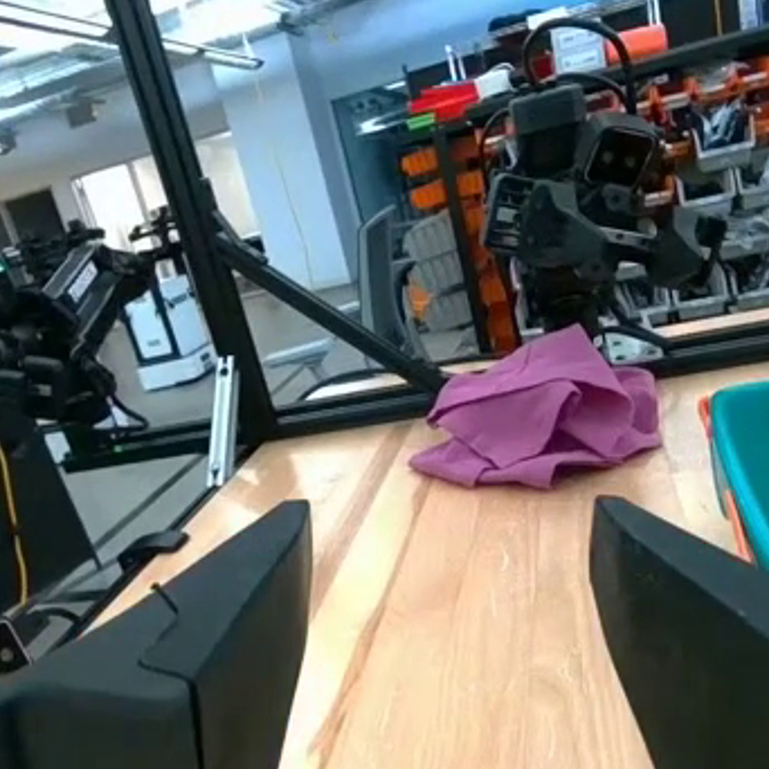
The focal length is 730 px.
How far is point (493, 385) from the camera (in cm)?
61.6
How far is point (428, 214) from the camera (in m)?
2.869
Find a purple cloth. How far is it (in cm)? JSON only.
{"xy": [558, 412], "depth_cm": 56.1}
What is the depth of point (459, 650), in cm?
40.0
